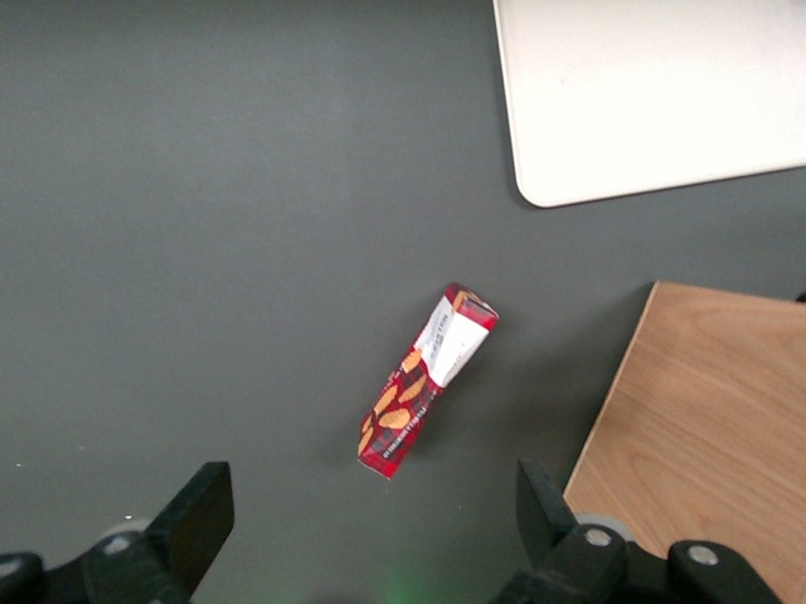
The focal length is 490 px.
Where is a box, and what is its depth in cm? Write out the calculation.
Location: (426, 398)
Endpoints: (366, 467), (478, 296)
Size in the image = √((478 − 366)² + (467 − 296)²) = 204 px
True size ≈ 21.4 cm
Depth = focal length × true size / size in the image = 490 × 21.4 / 204 = 51.4 cm
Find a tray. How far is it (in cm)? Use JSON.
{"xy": [654, 95], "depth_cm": 55.1}
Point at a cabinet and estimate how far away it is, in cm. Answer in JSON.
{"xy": [699, 428], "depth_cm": 43.1}
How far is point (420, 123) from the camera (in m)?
0.55
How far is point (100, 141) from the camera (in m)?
0.55
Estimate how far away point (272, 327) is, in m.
0.59
